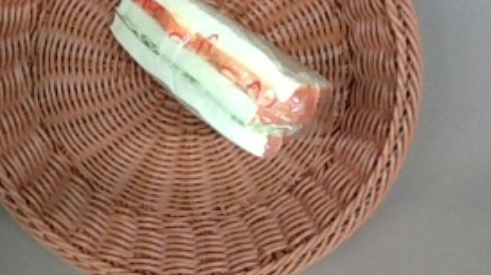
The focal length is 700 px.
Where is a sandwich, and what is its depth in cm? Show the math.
Pixel: (216, 60)
Endpoints: (186, 104), (237, 24)
Apparent size = √((237 - 186)² + (104 - 24)²) = 95 px
Actual size ≈ 5.4 cm
Depth = focal length · actual size / apparent size = 700 · 5.4 / 95 = 39.8 cm
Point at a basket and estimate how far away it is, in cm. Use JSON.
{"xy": [0, 62], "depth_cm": 45.7}
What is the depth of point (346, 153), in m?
0.474
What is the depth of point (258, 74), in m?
0.371
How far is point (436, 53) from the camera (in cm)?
48.8
